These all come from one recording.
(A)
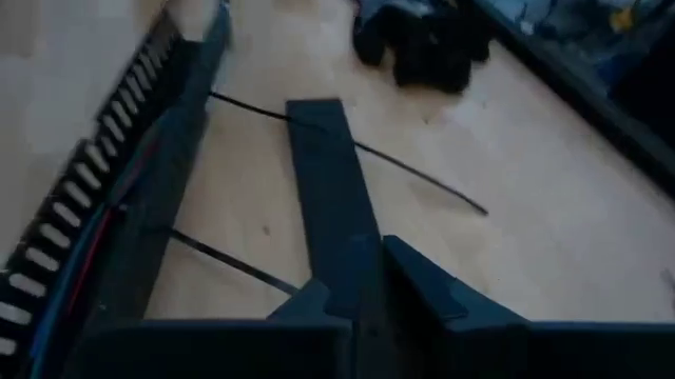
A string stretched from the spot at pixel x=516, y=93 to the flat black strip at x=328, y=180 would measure 24.2 cm.
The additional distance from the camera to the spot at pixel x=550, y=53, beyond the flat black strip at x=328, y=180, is 11.2 cm.
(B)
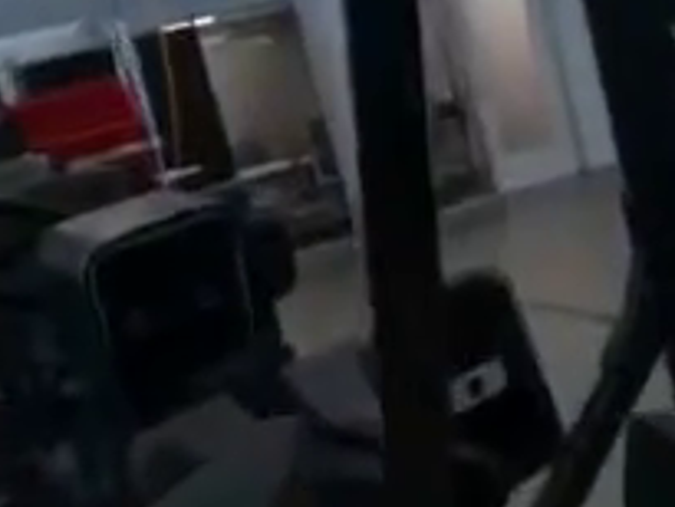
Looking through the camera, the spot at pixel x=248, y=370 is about 29.1 cm away.
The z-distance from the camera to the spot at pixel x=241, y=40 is 468.4 cm.
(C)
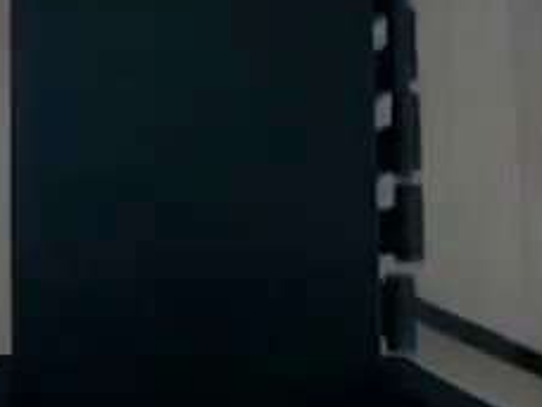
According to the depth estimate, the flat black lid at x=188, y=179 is 10.6 cm from the camera.
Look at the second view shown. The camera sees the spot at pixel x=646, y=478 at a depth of 10.0 cm.
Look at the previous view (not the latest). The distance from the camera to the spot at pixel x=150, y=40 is 462.7 cm.
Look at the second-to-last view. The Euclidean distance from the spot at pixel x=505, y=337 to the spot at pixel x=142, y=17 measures 454.1 cm.
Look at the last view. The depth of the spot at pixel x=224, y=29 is 11.1 cm.
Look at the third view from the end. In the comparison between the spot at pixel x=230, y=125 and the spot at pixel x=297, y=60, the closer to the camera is the spot at pixel x=230, y=125.
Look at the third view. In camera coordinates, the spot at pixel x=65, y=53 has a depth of 10.7 cm.
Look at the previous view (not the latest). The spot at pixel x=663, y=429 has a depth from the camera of 9.9 cm.
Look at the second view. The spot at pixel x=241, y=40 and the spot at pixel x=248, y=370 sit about 451.2 cm from each other.
